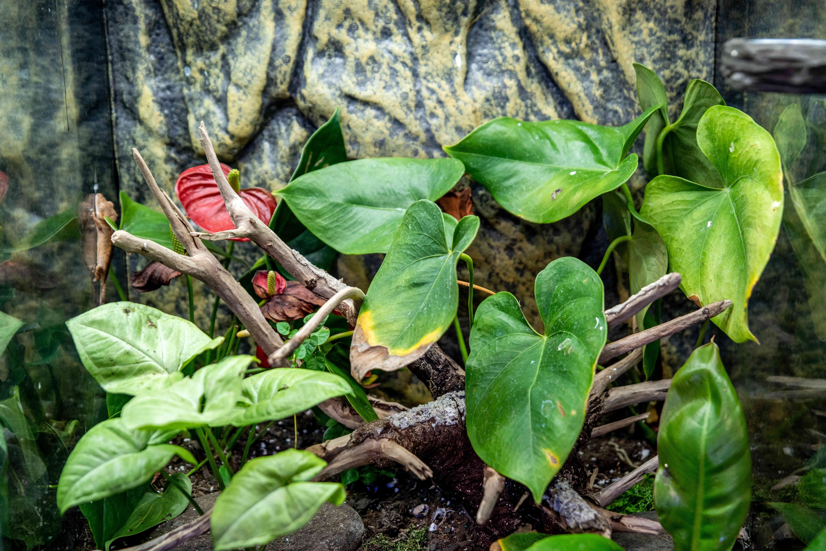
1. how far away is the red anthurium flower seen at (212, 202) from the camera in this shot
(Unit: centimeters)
60.5 cm
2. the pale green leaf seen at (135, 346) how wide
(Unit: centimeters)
6.1 cm
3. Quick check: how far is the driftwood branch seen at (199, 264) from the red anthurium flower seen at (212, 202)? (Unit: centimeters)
12.8 cm
